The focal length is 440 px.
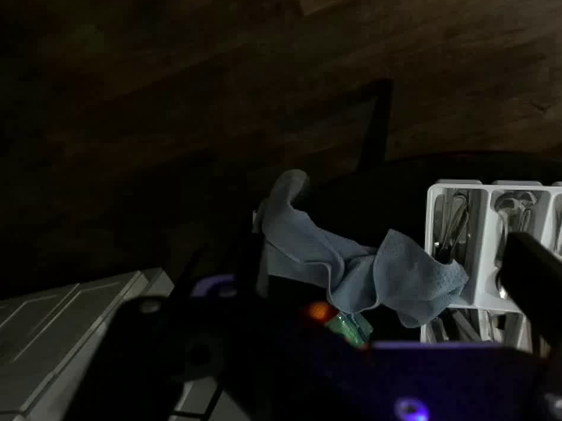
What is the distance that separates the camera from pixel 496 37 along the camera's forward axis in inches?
41.78

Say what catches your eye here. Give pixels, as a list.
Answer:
- white cutlery tray (480, 250)
- blue-grey cloth (357, 269)

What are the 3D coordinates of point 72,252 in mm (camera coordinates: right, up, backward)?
(-957, -192, -2076)

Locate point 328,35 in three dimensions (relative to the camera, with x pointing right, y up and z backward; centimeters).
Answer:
(13.0, 47.5, -118.0)

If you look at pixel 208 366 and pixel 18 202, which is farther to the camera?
pixel 18 202

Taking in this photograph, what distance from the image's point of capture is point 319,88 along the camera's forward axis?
1.271 metres

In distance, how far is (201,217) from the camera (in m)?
1.708

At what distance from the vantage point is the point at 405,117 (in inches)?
48.65

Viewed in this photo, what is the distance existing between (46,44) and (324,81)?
3.059 ft

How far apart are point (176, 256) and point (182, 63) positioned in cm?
85.3

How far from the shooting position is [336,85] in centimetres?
125.0

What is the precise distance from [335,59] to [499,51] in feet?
1.389

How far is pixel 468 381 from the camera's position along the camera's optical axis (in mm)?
85

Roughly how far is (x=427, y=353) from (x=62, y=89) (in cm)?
172.8

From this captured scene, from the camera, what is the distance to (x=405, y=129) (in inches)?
49.42

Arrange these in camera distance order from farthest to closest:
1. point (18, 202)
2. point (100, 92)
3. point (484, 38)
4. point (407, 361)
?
point (18, 202) > point (100, 92) > point (484, 38) > point (407, 361)

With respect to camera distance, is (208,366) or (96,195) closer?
(208,366)

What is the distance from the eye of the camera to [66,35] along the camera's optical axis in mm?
1431
